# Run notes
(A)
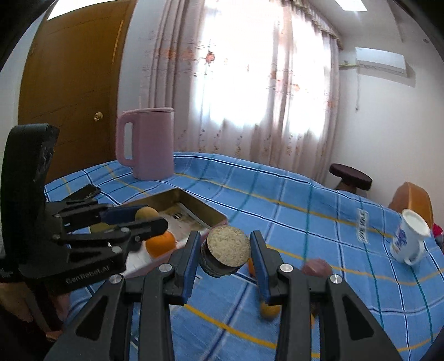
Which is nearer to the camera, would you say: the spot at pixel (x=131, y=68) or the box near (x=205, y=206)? The box near (x=205, y=206)
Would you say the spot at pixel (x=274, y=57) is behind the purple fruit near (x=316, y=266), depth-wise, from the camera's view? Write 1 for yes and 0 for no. 1
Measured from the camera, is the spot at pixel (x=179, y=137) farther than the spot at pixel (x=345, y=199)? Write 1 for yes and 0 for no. 1
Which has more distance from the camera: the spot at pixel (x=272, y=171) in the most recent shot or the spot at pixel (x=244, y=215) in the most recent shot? The spot at pixel (x=272, y=171) in the most recent shot
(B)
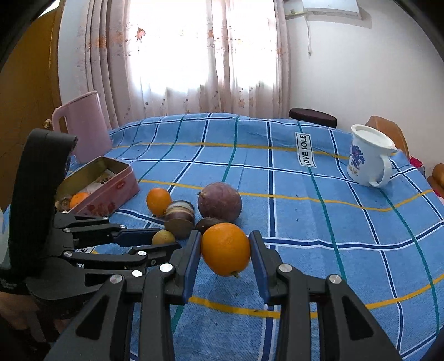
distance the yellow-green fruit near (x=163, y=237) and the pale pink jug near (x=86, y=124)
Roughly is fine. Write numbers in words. Four hundred seventy millimetres
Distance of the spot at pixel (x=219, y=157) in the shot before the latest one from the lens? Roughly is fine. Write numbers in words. Five hundred twenty-nine millimetres
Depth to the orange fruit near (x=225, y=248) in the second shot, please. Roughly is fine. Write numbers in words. One hundred five millimetres
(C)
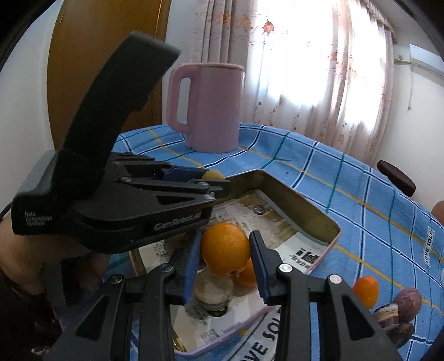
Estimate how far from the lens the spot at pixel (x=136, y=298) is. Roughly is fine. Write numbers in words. Sixty-one millimetres
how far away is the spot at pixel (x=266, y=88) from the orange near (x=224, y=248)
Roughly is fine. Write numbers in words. One thousand seventy-two millimetres
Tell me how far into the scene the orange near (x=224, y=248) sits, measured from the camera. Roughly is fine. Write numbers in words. One hundred five millimetres
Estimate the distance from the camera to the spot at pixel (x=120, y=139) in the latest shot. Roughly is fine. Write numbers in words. Three hundred fifty-eight millimetres
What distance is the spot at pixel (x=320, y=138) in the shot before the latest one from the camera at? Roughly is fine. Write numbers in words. Three hundred twenty-five millimetres
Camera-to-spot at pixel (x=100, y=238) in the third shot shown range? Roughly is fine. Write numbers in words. Fifty-three millimetres
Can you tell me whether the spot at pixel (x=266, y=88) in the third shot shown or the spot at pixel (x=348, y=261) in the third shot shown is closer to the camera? The spot at pixel (x=348, y=261) in the third shot shown
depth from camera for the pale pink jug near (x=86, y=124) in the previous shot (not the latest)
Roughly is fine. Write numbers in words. Three hundred fifty-five millimetres
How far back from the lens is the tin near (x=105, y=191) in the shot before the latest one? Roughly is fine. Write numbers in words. Two hundred four millimetres
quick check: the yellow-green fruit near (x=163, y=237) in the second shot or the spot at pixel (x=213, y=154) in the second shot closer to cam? The yellow-green fruit near (x=163, y=237) in the second shot
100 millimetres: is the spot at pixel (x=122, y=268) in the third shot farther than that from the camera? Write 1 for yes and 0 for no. 1
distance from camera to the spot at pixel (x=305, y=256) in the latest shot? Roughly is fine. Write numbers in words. One hundred seventy-one millimetres
